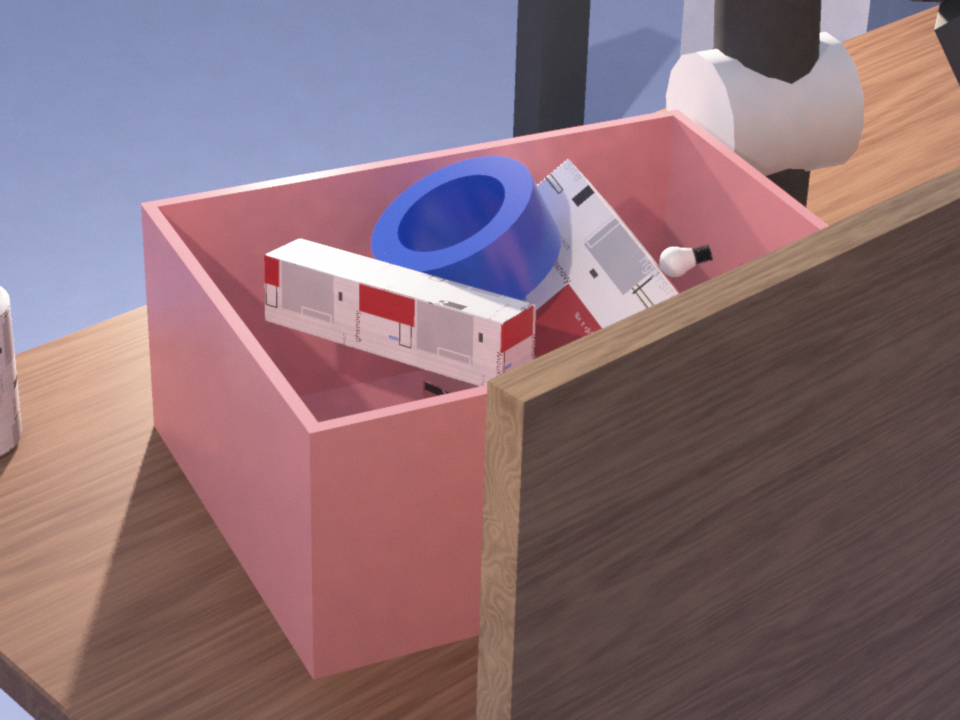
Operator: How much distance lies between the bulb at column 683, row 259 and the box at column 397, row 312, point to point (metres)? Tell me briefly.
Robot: Roughly 0.22 metres.
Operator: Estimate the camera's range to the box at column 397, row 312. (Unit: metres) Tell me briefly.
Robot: Approximately 1.34 metres.
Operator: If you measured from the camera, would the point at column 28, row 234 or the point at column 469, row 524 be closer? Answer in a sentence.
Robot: The nearer one is the point at column 469, row 524.
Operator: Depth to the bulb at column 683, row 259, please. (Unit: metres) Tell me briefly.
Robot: 1.45 metres or so.
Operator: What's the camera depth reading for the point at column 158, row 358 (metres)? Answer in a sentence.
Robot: I'd say 1.45 metres.
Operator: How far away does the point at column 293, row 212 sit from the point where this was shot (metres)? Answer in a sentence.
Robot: It's about 1.46 metres away.
